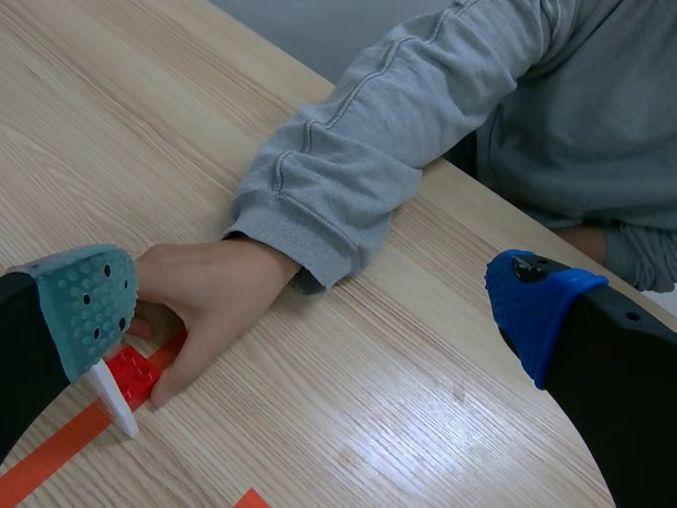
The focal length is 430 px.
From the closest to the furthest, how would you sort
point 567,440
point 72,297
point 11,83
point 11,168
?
point 72,297 → point 567,440 → point 11,168 → point 11,83

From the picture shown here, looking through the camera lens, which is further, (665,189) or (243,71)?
(243,71)

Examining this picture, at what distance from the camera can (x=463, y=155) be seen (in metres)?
0.628

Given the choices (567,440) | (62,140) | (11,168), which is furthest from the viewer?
(62,140)

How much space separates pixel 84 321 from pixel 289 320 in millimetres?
260

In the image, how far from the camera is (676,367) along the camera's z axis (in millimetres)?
61

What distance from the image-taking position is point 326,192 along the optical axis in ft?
1.100

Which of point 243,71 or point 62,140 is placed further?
point 243,71

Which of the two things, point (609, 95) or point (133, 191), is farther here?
point (609, 95)

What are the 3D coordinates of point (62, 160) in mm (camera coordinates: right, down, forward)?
(-256, -87, 404)

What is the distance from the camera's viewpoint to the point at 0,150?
0.398 metres

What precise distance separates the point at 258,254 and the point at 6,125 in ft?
0.990

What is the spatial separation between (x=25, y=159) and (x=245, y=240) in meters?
0.238

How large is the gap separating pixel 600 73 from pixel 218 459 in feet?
1.657

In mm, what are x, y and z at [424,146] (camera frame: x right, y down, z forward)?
(79, -99, 394)

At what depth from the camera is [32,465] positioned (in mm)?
267

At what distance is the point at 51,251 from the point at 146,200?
0.281ft

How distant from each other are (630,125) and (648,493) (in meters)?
0.485

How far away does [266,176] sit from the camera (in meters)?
0.345

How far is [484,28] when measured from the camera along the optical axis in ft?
1.274

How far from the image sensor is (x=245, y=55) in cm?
54.3

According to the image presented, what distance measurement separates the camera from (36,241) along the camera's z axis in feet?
1.157

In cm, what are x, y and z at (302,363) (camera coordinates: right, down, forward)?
(-2.8, 8.5, 33.5)
